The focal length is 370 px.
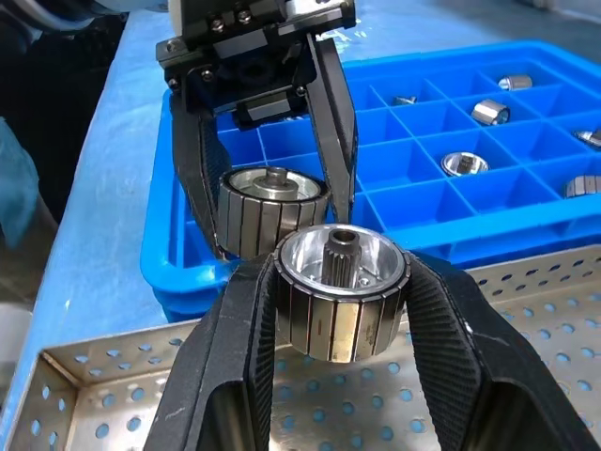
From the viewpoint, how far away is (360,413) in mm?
168

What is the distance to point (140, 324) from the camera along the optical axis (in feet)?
0.655

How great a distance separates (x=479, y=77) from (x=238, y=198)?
0.311 meters

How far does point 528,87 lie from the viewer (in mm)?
316

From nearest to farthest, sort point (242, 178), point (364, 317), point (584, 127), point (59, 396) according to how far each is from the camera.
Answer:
point (364, 317) < point (242, 178) < point (59, 396) < point (584, 127)

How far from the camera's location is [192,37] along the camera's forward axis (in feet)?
0.420

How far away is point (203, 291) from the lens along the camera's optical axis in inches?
6.24

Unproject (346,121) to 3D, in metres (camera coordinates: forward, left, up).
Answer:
(0.138, -0.019, 0.040)

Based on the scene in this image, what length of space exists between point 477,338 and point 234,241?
0.253ft

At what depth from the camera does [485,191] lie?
0.236m

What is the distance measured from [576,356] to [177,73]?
231 millimetres

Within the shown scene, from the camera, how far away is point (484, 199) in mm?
240

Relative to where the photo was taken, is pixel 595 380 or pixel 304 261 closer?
pixel 304 261

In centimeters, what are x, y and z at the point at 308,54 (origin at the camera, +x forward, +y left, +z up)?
(14.3, -0.5, 6.8)

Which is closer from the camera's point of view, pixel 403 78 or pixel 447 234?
pixel 447 234

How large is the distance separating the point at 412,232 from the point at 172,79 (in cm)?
12.2

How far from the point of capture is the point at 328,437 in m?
0.161

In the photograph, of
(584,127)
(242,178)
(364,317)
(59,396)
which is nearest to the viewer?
(364,317)

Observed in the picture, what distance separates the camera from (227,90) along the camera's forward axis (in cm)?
15.4

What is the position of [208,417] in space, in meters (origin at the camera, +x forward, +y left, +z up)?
(0.055, 0.013, -0.028)

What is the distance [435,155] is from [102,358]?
0.799 feet

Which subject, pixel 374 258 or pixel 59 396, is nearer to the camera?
pixel 374 258

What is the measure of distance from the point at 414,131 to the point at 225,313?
0.271 meters
